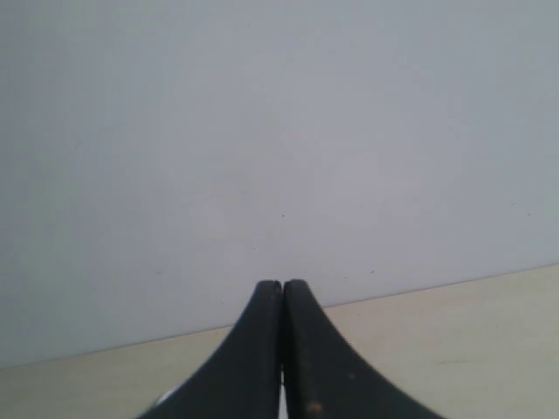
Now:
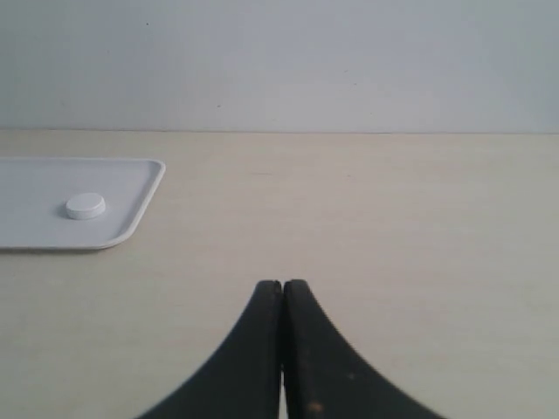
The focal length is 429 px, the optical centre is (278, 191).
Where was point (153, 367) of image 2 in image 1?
out of view
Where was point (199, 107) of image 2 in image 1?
[353, 279]
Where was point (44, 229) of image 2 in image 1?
out of view
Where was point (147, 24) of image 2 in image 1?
[285, 217]
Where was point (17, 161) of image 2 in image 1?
hidden
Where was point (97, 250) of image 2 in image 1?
out of view
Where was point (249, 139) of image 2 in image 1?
[419, 307]
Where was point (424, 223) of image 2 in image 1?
out of view
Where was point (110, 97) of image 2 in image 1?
hidden
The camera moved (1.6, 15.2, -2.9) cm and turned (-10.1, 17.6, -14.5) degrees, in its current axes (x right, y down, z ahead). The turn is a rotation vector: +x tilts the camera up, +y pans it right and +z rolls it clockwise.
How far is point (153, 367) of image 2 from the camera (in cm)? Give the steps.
Same point in image 1: out of view, so can't triangulate
Depth ~ 31.3 cm
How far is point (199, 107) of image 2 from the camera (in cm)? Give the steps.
Same point in image 1: (353, 279)
Lens distortion: small
With the camera's turn undone = (353, 279) rotated by (10.1, -17.6, 14.5) degrees = (207, 201)
Parallax in y = 201 - 107 = 94 px
Pixels from centre = 201 - 191 = 10 px
Depth = (focal length * move down - pixels from centre * move ahead) / parallax = (429 * 15.2 - 10 * (-2.9)) / 94 = (6520.8 - (-29)) / 94 = 6549.8 / 94 = 69.7 cm
